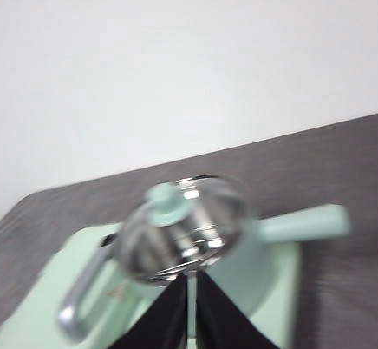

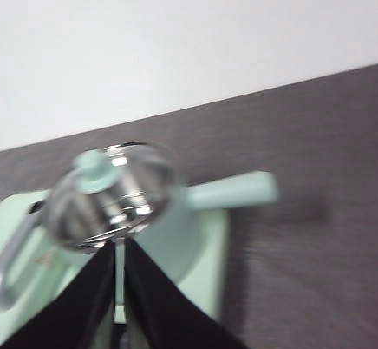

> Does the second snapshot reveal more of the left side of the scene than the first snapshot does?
no
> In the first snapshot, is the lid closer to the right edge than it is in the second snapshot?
yes
